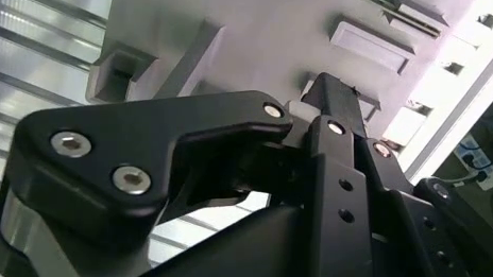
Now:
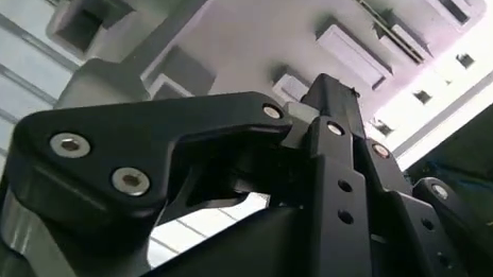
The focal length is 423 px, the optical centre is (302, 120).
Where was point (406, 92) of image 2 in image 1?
[435, 68]
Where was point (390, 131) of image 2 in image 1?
[430, 110]
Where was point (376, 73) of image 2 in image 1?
[397, 57]
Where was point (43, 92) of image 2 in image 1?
hidden
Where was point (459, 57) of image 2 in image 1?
[481, 19]
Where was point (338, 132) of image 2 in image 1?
[339, 131]
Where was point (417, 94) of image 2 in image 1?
[447, 67]
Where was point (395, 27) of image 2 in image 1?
[402, 7]
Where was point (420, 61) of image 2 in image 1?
[436, 34]
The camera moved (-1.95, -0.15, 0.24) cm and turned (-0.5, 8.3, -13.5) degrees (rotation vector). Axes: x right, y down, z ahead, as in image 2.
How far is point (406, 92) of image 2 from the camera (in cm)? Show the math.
Match in image 1: (435, 68)
Lens distortion: small
Corrected for the turn = (435, 68) rotated by (0.5, -8.3, 13.5) degrees = (379, 91)
Disparity in x = 379 − 406 = -27 px
Pixels from centre = 379 − 302 = 77 px
Depth = (focal length × move right − pixels from centre × move ahead) ÷ disparity = (423 × (-1.95) − 77 × 0.24) ÷ (-27) = (-824.85 − 18.48) ÷ (-27) = -843.33 ÷ (-27) = 31.2 cm
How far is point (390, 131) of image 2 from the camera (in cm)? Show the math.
Match in image 1: (430, 110)
Lens distortion: small
Corrected for the turn = (430, 110) rotated by (0.5, -8.3, 13.5) degrees = (365, 129)
Disparity in x = 365 − 390 = -25 px
Pixels from centre = 365 − 302 = 63 px
Depth = (focal length × move right − pixels from centre × move ahead) ÷ disparity = (423 × (-1.95) − 63 × 0.24) ÷ (-25) = (-824.85 − 15.12) ÷ (-25) = -839.97 ÷ (-25) = 33.6 cm
